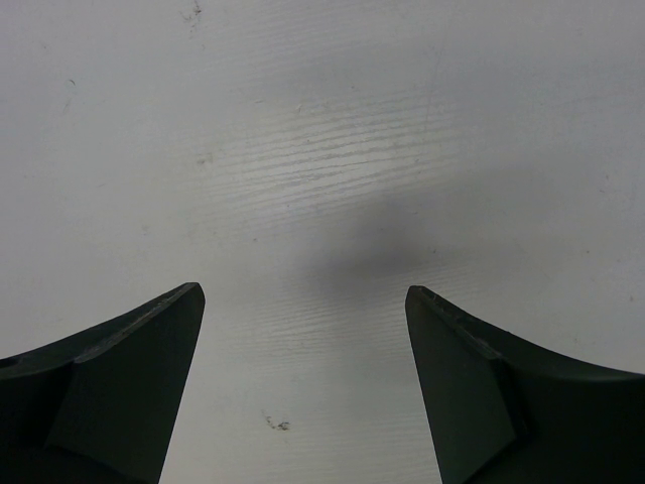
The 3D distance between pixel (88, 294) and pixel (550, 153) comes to 31.3 centimetres.
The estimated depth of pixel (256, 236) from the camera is 25.4 centimetres.
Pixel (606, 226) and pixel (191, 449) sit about 31.0 centimetres from each other.
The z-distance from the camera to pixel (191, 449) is 28.4 centimetres.
